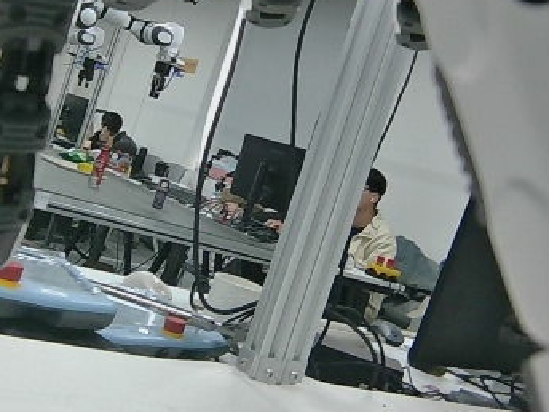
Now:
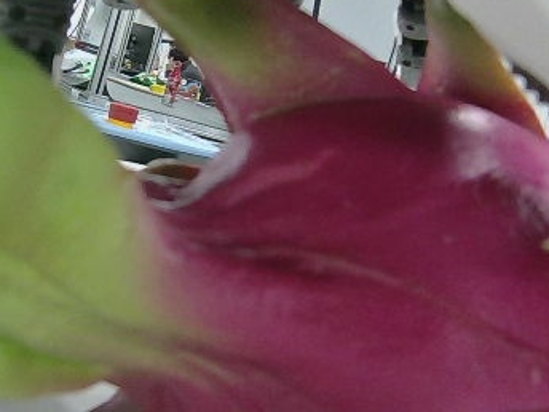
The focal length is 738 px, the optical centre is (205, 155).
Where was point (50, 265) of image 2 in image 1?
out of view
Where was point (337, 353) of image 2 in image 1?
out of view
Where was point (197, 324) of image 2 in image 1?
out of view
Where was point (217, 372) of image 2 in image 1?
out of view
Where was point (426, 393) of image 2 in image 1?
out of view
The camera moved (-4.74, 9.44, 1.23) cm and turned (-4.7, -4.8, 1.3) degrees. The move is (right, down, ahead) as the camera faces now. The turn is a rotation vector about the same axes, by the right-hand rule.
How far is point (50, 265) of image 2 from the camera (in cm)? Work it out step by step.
In image 1: out of view, so can't triangulate
Depth ≈ 8.7 cm
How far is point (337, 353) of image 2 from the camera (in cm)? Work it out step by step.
In image 1: out of view, so can't triangulate
Depth ≈ 9.5 cm
